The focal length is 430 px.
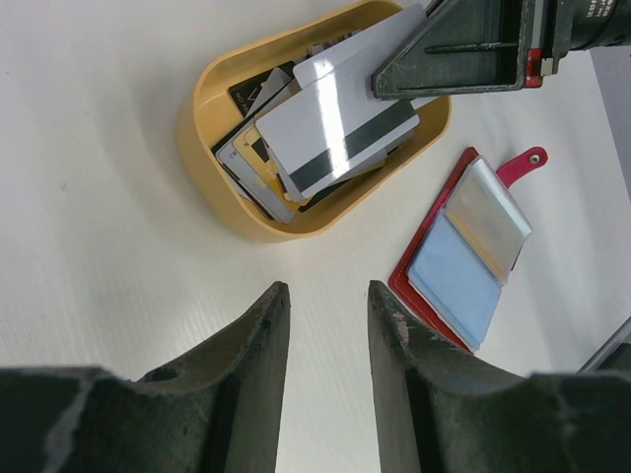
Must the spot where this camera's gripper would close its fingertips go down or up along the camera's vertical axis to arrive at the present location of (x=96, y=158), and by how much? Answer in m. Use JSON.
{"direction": "up", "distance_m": 0.058}

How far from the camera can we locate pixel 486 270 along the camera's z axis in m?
0.35

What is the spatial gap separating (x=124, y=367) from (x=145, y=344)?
1.3 centimetres

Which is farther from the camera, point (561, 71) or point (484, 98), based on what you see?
point (561, 71)

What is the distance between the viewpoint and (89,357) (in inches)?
7.87

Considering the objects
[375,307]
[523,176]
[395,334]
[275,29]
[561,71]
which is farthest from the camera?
[561,71]

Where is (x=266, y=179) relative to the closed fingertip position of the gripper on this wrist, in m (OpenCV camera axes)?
(-0.032, -0.052, 0.098)

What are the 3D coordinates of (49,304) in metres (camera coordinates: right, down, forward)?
(-0.119, 0.031, 0.195)

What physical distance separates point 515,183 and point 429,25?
9.18 inches

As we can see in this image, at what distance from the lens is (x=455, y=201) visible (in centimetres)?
33.8

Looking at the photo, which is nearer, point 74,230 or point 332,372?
point 74,230

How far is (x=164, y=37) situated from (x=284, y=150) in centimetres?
9.0

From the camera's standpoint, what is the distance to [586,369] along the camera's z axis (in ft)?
1.43

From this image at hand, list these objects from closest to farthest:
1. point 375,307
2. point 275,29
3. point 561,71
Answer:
point 375,307
point 275,29
point 561,71

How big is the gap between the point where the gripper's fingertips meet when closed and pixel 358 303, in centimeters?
14.2

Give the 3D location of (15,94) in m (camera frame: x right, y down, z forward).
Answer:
(-0.137, -0.065, 0.198)

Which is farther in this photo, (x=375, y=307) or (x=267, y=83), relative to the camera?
(x=267, y=83)

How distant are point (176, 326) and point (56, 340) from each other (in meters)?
0.05

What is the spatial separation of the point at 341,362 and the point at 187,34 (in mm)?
218

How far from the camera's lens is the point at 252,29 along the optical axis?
0.27m

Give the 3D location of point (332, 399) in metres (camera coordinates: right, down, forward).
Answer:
(0.011, 0.102, 0.266)

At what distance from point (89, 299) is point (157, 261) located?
35 millimetres

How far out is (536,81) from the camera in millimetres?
227

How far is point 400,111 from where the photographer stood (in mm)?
255

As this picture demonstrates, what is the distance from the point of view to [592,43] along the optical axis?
0.24 metres

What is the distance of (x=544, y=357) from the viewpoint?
39.7 cm

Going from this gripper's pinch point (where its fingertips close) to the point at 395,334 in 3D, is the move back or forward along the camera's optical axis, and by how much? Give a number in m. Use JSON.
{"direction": "back", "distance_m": 0.055}
